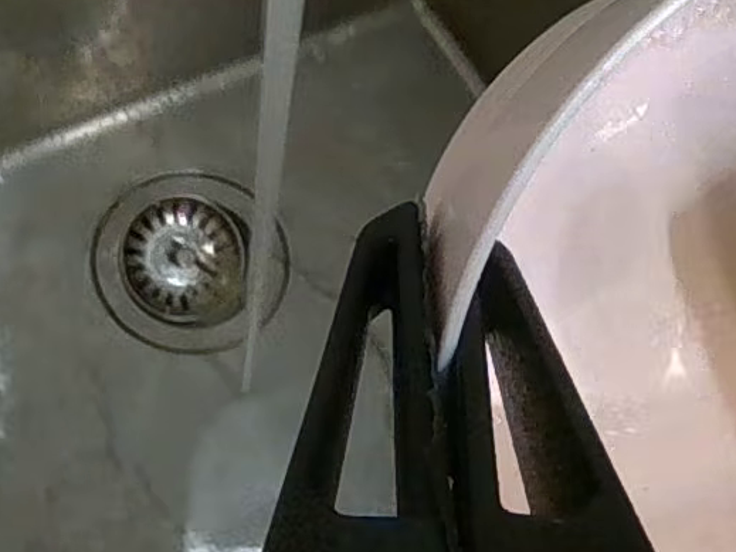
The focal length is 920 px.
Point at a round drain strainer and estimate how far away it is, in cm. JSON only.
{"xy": [170, 244], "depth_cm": 56.5}
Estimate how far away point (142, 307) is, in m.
0.551
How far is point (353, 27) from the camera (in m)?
0.625
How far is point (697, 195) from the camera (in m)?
0.180
